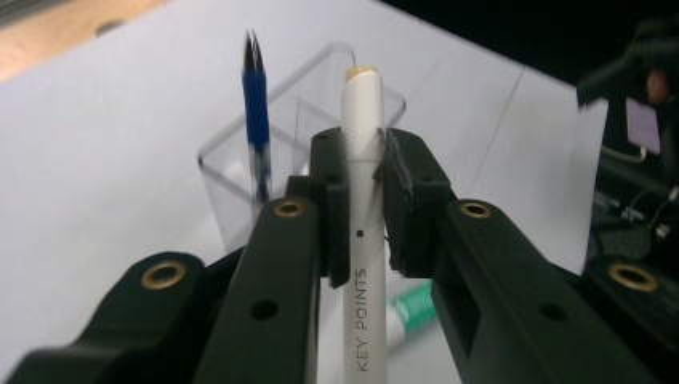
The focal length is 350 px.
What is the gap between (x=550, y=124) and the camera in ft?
1.265

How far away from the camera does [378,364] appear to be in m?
0.099

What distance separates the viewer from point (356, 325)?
95 mm

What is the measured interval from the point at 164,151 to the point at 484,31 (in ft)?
3.402

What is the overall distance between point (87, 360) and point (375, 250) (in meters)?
0.067

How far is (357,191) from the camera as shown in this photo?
0.095 metres

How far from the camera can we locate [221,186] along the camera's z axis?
161 millimetres

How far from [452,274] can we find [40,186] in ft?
0.985

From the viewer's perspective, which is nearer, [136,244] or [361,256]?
[361,256]

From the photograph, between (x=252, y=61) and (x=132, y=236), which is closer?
(x=252, y=61)

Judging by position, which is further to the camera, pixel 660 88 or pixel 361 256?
pixel 660 88

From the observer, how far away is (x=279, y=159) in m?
0.196

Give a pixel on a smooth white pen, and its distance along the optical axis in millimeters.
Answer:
[357, 199], 95 millimeters

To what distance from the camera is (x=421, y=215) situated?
7.6cm

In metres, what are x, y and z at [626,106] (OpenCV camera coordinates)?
(0.694, -0.208, 0.833)

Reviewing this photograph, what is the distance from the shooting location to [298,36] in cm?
40.2

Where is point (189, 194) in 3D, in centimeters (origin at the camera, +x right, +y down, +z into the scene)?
(-11.5, 0.2, 26.7)

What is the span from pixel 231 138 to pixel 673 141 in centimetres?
100.6
